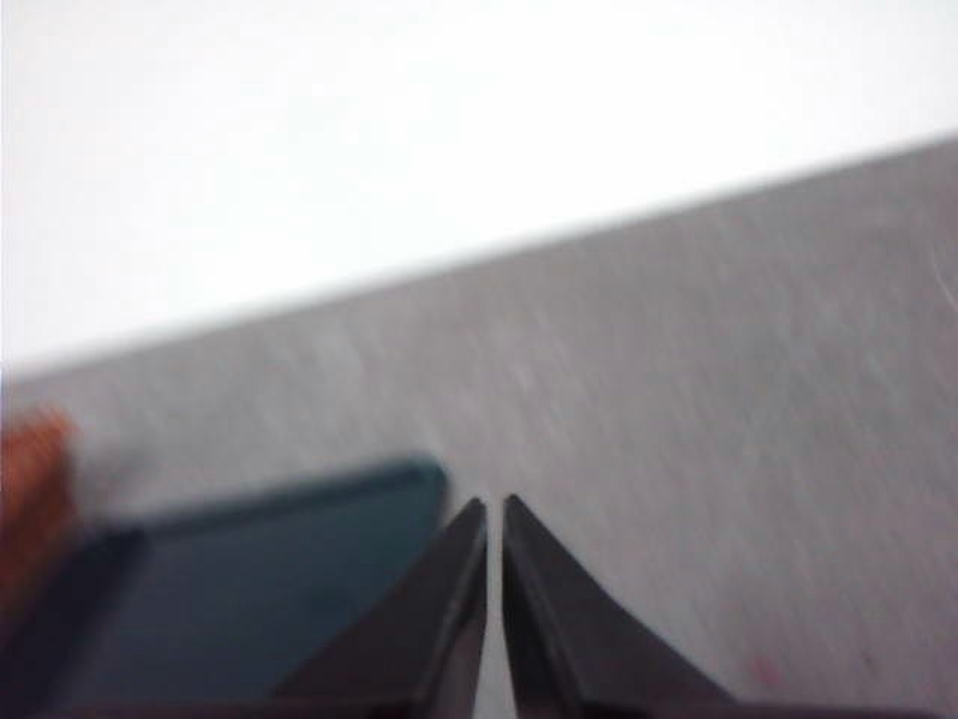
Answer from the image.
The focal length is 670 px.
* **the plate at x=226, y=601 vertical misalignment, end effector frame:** Down: 7 in.
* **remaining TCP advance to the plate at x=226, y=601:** 7 in.
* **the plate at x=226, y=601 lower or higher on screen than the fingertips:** Lower.
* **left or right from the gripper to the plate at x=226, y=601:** Left.
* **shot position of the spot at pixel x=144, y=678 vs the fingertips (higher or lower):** Lower.
